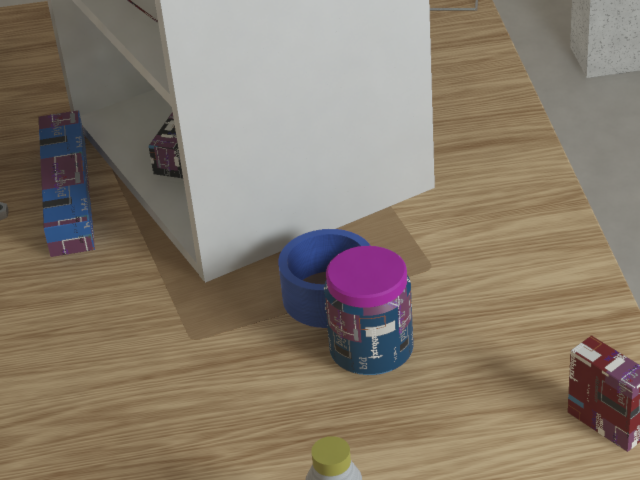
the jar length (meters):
0.12
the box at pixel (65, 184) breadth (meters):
0.05
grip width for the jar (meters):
0.08
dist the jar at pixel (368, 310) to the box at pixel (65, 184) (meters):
0.42
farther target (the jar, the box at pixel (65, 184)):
box
